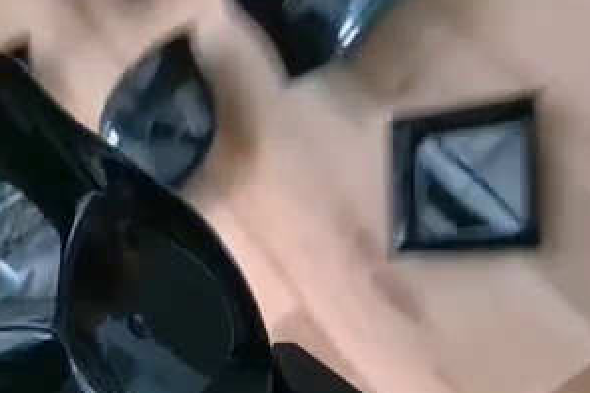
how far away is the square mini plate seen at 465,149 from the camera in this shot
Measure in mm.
272 mm

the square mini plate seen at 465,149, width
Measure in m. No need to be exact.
0.06 m

